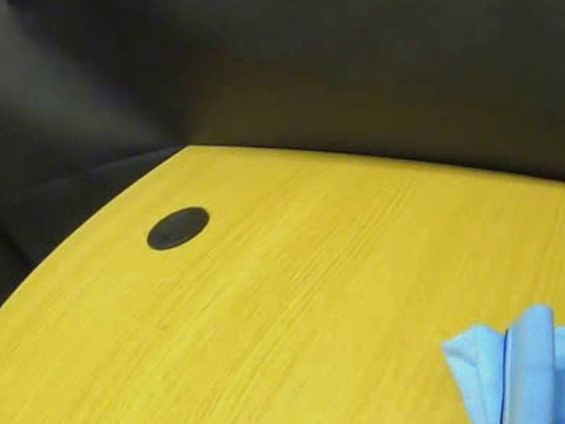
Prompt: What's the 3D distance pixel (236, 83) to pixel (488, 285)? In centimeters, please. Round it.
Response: Estimated: 29 cm.

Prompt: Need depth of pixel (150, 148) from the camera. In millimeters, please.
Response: It's 523 mm away.

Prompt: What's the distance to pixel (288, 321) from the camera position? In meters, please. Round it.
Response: I'd estimate 0.25 m.

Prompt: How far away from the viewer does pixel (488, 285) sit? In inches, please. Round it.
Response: About 9 in.

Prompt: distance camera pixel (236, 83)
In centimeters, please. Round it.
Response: The camera is 39 cm from pixel (236, 83).

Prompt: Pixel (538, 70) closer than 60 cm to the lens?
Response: yes

